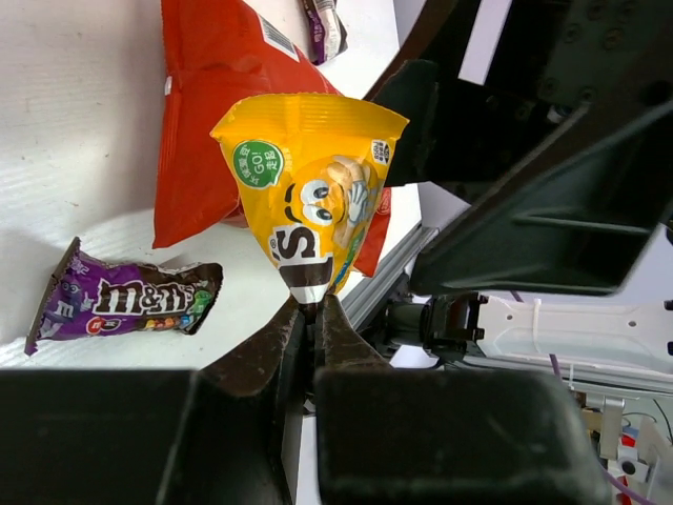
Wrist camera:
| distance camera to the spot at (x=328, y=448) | 3.0 cm. |
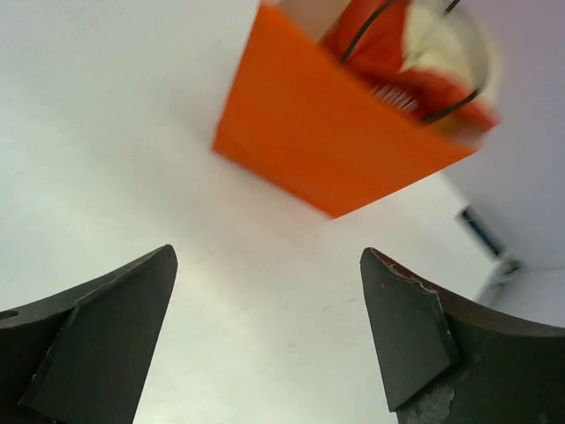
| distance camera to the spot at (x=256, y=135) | 40.3 cm. |
